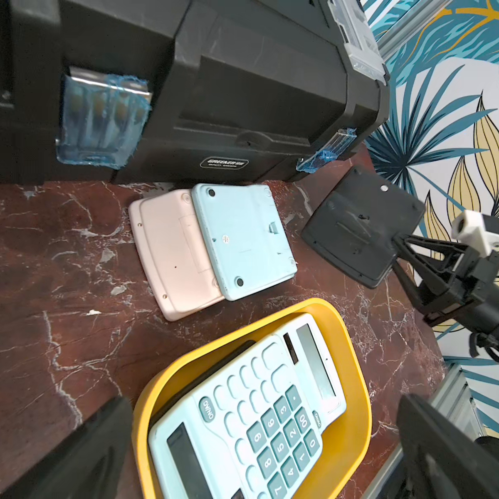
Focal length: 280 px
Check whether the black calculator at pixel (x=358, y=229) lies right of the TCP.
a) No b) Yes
b
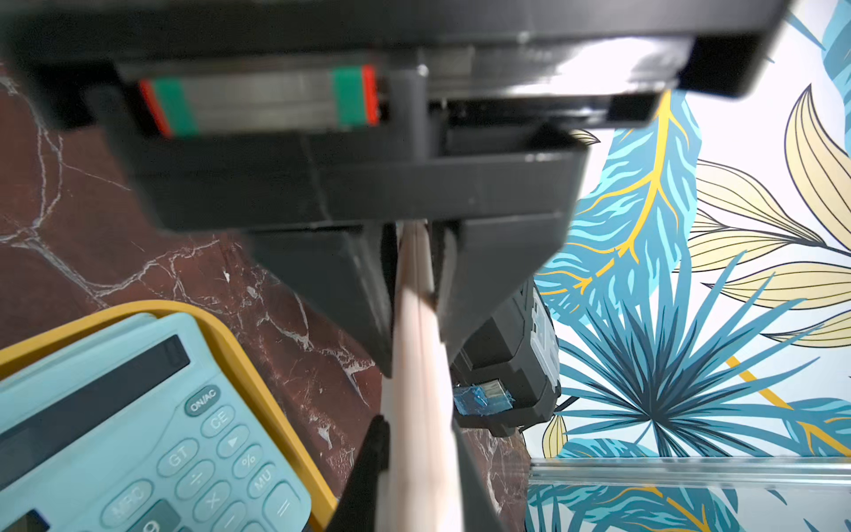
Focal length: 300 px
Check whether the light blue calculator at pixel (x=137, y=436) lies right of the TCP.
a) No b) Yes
a
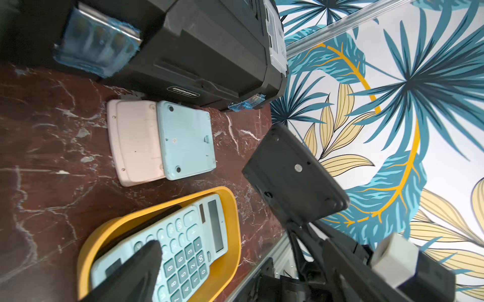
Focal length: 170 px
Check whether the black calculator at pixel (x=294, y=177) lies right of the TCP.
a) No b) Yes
b
